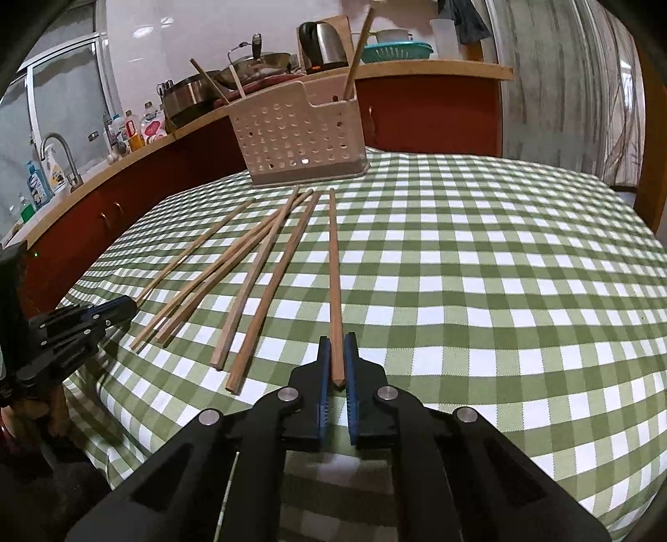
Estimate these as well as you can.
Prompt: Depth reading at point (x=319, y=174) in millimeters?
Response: 328 mm

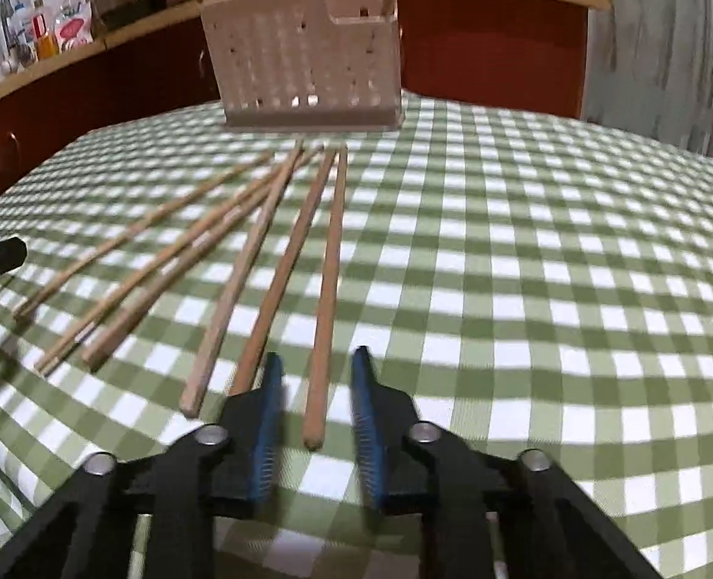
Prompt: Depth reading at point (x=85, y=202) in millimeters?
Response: 274 mm

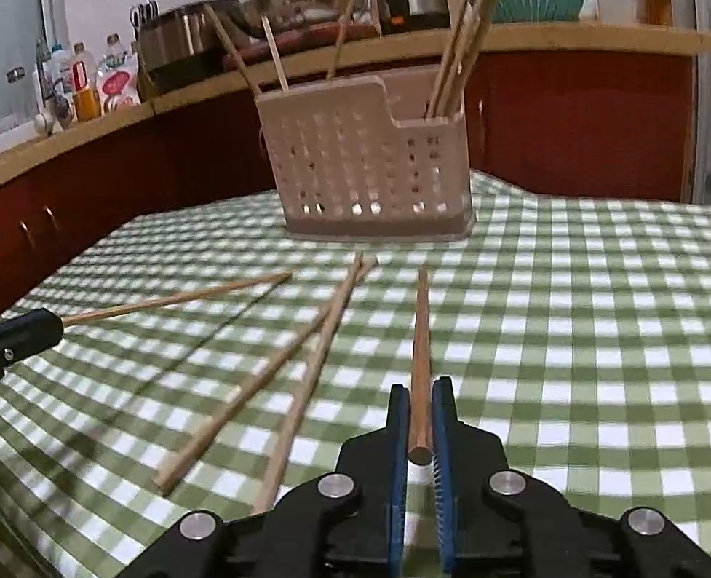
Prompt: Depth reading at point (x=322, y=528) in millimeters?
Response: 70 mm

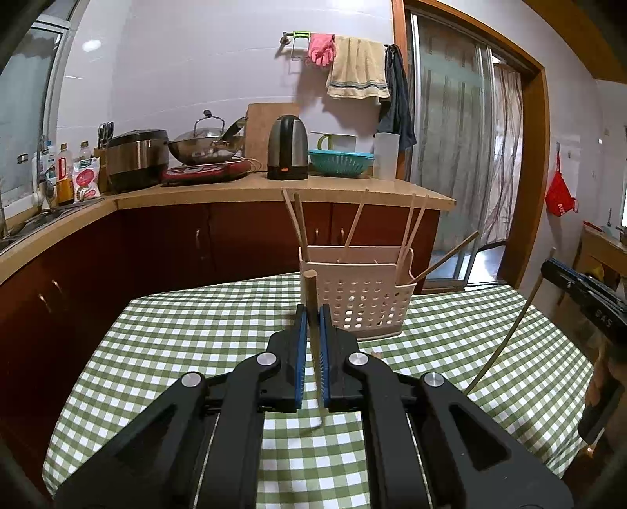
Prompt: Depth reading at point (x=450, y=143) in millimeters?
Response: 1393 mm

